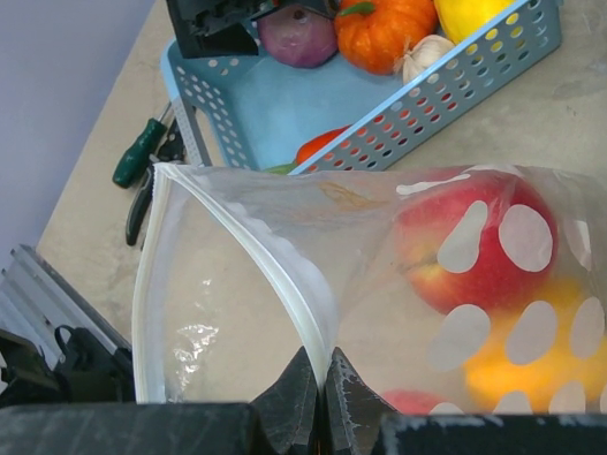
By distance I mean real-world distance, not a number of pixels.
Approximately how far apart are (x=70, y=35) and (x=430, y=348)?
25.27 inches

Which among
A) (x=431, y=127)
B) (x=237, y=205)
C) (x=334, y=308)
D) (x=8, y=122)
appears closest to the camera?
(x=334, y=308)

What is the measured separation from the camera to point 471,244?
178 mm

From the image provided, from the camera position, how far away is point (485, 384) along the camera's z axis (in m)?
0.170

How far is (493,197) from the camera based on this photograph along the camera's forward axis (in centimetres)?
19.0

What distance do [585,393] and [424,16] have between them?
0.965ft

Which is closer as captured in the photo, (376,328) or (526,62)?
(376,328)

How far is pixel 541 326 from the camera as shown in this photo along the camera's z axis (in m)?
0.188

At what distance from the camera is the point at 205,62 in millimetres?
491

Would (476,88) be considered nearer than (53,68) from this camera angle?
Yes

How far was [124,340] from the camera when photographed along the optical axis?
0.542 meters

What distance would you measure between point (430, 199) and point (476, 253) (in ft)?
0.084

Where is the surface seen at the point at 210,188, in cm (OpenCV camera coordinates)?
(-2.8, -1.2, 15.5)

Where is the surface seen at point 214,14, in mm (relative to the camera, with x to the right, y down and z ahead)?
(-66, -160, 380)

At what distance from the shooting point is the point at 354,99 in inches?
17.44

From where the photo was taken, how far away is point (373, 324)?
15.2cm

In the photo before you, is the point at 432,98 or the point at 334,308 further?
the point at 432,98

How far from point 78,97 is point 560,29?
1.895 feet

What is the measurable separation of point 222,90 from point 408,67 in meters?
0.215

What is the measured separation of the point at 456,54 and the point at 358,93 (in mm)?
141

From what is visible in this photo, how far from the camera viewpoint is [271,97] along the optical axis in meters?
0.500

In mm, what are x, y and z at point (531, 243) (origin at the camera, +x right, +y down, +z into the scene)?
(89, 6, 190)

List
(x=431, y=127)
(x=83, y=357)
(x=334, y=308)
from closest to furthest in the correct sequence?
(x=334, y=308) → (x=431, y=127) → (x=83, y=357)
